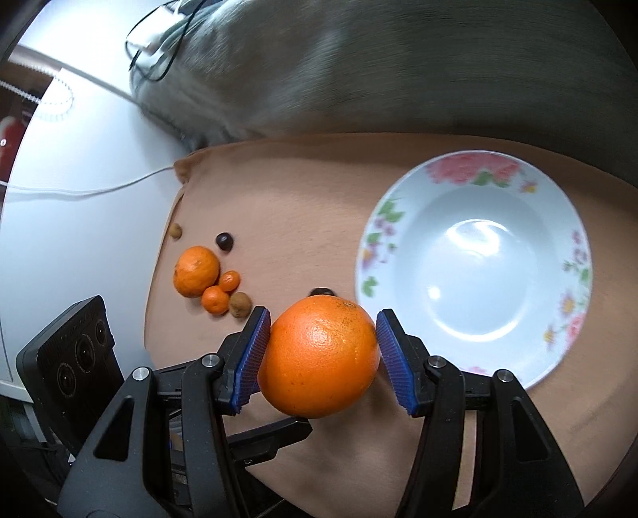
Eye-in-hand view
How far into the scene is pixel (516, 277), counting from the camera? (Unit: cm)
About 14 cm.
Judging by depth only, is pixel (335, 365) nearer to the viewer than pixel (308, 178)?
Yes
From this vantage point, how far off is pixel (229, 107)? (Unit: cm)
About 23 cm.
